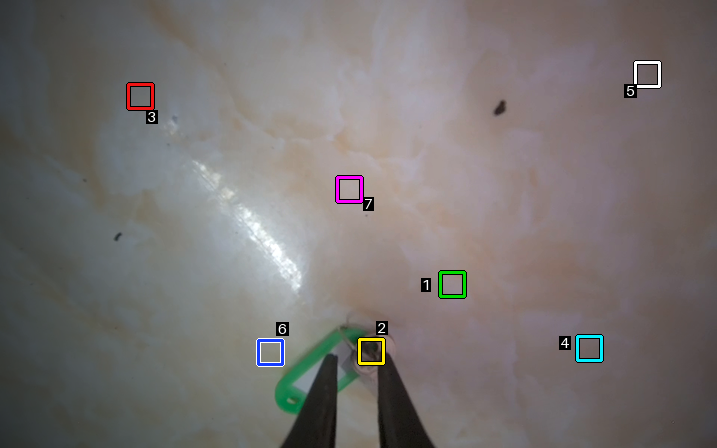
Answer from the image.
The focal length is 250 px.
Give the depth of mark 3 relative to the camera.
Approximately 8.1 centimetres.
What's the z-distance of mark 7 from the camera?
Approximately 8.7 centimetres.
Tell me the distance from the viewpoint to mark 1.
Approximately 9.4 centimetres.
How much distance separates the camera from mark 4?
Approximately 9.9 centimetres.
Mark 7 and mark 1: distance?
Approximately 5.1 centimetres.
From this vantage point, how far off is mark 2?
Approximately 10.1 centimetres.
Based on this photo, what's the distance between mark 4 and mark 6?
Approximately 12.8 centimetres.
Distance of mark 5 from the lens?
Approximately 7.5 centimetres.
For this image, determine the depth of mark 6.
Approximately 10.5 centimetres.
